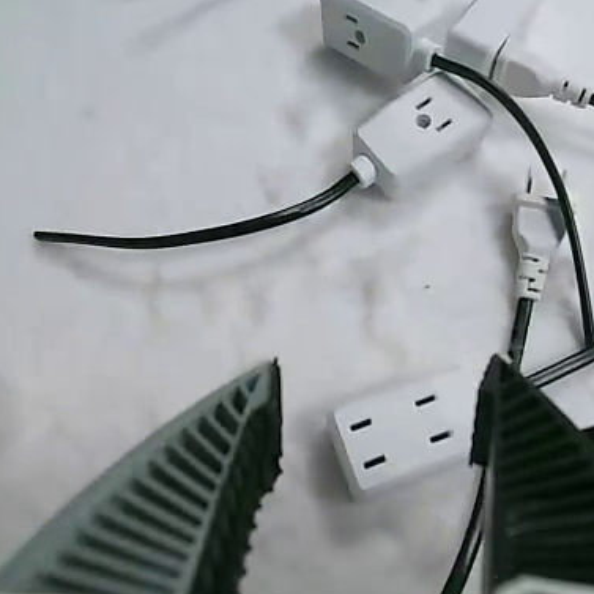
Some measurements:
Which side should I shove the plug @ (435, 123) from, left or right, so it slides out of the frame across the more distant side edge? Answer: Right
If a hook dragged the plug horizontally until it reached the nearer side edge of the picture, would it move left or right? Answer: Right
